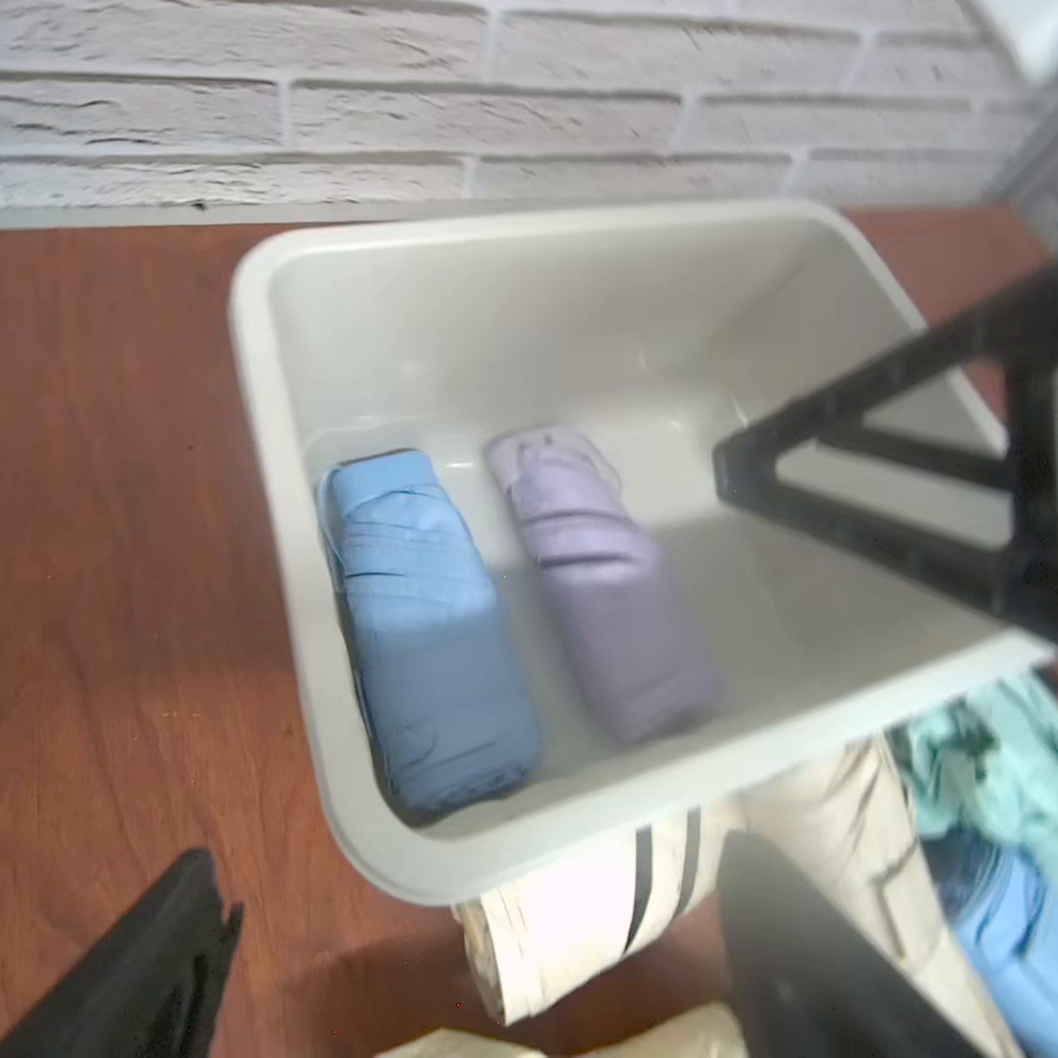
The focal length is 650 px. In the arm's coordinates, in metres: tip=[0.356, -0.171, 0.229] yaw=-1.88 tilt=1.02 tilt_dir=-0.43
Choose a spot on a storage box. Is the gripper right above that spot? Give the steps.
Storage box: pixel (647, 325)
Going straight down, the gripper lands at: (424, 882)
Error right in the picture: about 0.118 m
Error up in the picture: about 0.250 m
Picture right, in the arm's axes = (cos(yaw), sin(yaw)) = (cos(-1.88), sin(-1.88)) = (-0.304, -0.953)
Picture up, in the arm's axes = (-sin(yaw), cos(yaw)) = (0.953, -0.304)
Move = error right * picture right + error up * picture up = 0.118 * (-0.304, -0.953) + 0.250 * (0.953, -0.304) = (0.202, -0.188) m
Target = tip + move = (0.356, -0.171) + (0.202, -0.188) = (0.558, -0.359) m
Distance to move = sqrt(0.202^2 + (-0.188)^2) = 0.276 m
Lined up (within 0.02 m)? 0.276 >= 0.02, so no
